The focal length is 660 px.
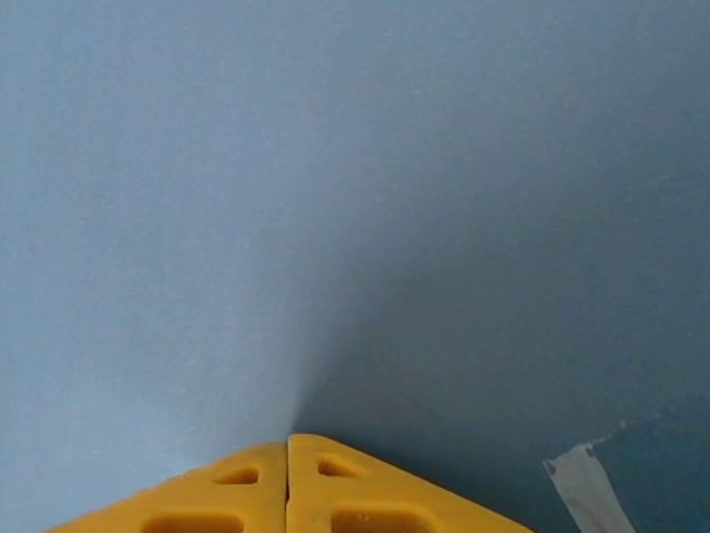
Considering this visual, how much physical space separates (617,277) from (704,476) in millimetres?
23

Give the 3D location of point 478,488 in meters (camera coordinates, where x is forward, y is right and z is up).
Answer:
(0.086, 0.015, -0.028)

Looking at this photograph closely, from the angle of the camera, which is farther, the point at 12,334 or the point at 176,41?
the point at 12,334

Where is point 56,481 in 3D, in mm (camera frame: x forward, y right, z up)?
(114, -53, -38)

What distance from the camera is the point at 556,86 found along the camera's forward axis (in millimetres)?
74

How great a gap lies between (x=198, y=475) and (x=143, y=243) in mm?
37

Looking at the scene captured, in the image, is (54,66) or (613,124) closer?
(613,124)

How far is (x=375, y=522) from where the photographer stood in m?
0.074

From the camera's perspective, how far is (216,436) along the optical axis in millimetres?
100

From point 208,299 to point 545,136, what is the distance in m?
0.051

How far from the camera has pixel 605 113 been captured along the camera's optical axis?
73 millimetres

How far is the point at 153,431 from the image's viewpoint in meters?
0.104

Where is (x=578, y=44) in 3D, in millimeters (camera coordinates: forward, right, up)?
(73, 24, 24)

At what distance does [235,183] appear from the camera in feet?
0.300

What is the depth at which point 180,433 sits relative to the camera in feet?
0.335

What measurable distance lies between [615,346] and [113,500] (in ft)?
0.273

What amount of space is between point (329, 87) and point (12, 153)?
0.057 m

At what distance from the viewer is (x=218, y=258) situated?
9.4 centimetres

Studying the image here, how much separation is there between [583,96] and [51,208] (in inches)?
3.16

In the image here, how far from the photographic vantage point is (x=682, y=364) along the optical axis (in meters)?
0.075
